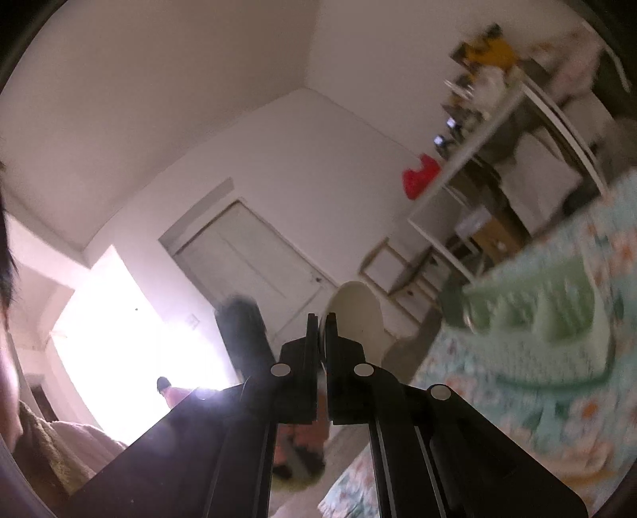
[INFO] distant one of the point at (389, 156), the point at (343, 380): the point at (389, 156)
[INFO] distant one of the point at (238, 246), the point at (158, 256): the point at (238, 246)
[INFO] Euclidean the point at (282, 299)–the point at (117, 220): 1.7 m
